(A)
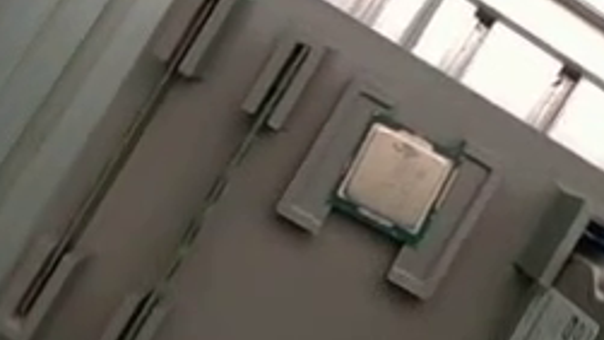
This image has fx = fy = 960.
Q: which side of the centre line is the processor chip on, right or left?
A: right
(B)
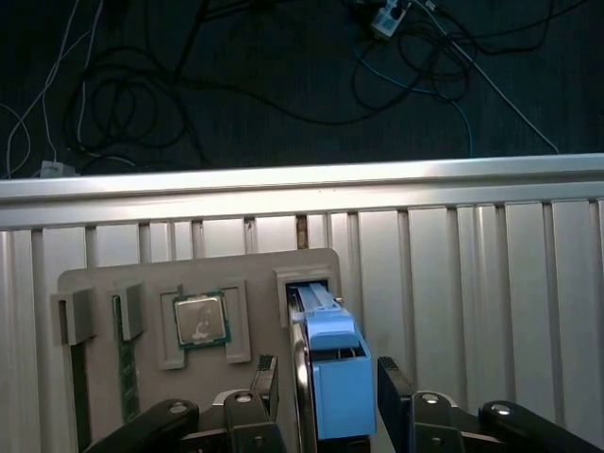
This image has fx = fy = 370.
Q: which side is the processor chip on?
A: left
